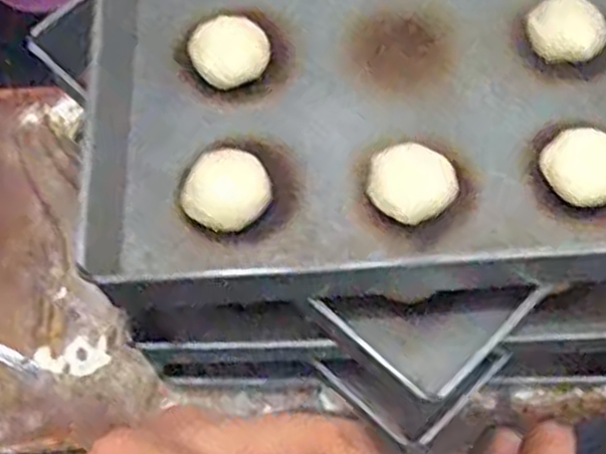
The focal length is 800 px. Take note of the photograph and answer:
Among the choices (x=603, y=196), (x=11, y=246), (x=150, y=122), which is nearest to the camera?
(x=603, y=196)

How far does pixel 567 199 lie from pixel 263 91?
0.22m

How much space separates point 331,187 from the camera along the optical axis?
1.784ft

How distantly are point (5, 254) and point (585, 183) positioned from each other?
566 mm

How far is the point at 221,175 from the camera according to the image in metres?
0.54

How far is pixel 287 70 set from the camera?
0.58m

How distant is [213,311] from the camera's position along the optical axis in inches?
20.16

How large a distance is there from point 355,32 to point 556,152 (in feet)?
0.57

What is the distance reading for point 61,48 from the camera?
0.62 metres

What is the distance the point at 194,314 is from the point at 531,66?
0.30 meters

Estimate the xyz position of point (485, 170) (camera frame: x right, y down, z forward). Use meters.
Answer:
(0.125, -0.038, 0.539)

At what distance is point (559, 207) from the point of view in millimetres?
527

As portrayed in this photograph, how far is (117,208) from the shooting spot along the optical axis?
1.801 ft

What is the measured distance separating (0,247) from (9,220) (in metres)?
0.03

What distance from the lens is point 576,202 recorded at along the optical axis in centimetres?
52.4

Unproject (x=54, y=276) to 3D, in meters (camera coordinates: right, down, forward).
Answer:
(-0.241, 0.050, 0.812)

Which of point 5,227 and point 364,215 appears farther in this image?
point 5,227

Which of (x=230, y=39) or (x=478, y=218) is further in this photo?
(x=230, y=39)

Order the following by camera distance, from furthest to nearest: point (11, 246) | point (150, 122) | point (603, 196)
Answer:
point (11, 246), point (150, 122), point (603, 196)

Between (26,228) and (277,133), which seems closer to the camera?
(277,133)

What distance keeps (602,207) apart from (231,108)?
0.26 metres

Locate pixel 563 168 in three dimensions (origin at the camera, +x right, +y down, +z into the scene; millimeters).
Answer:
(176, -40, 531)

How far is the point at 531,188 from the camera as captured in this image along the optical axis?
533 mm
